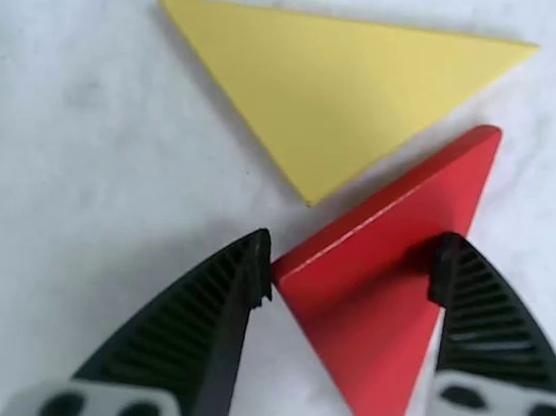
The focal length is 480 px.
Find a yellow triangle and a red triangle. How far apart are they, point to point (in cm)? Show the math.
Yellow triangle: at (332, 92), depth: about 13.3 cm
Red triangle: at (354, 283), depth: about 12.8 cm
Gap in the image plane: about 5.2 cm
Depth gap = 13.3 - 12.8 = 0.5 cm
Distance = sqrt(gap in the image plane^2 + depth gap^2) = sqrt(5.2^2 + 0.5^2) = 5.2 cm
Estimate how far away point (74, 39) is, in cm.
14.7
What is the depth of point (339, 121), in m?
0.134
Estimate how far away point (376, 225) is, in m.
0.124
